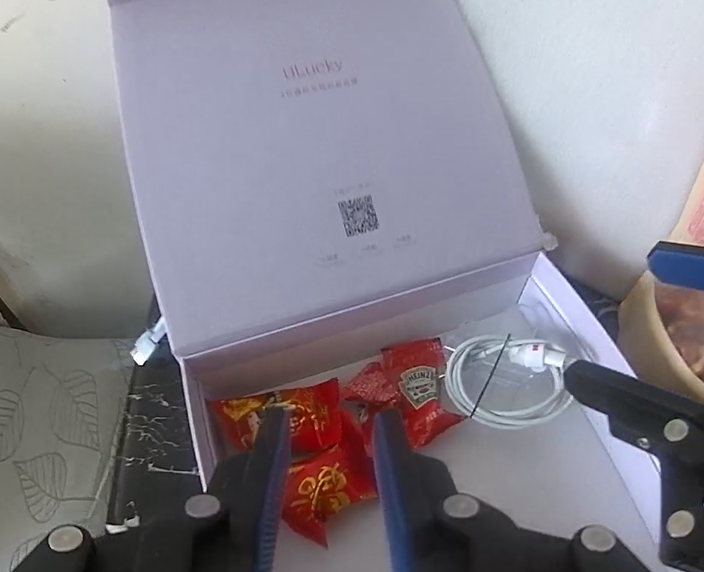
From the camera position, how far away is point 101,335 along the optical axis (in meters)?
0.740

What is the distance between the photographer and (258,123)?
230mm

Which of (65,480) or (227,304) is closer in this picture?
(227,304)

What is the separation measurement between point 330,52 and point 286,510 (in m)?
0.249

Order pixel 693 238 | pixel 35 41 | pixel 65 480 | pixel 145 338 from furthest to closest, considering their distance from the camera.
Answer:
1. pixel 65 480
2. pixel 35 41
3. pixel 145 338
4. pixel 693 238

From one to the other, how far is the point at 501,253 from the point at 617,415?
15.1cm

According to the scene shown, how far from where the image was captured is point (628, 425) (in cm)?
11.3

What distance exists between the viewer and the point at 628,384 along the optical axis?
11.6 cm

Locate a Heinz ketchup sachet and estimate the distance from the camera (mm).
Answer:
[419, 391], 253 mm

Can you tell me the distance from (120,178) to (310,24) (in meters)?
0.374

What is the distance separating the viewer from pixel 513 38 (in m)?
0.249

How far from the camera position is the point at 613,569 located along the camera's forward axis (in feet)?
0.183

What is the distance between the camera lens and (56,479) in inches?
18.76

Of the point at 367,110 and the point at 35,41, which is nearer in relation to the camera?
the point at 367,110

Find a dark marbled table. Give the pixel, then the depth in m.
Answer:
(155,413), 0.258 m

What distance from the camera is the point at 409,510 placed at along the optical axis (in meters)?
0.078

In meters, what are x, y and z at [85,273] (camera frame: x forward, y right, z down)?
(0.625, -0.415, -0.021)

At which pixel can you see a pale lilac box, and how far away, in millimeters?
(608, 487), 221 millimeters

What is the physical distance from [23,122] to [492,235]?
1.755 ft

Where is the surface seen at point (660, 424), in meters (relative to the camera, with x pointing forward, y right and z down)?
(0.102, 0.087, 0.038)
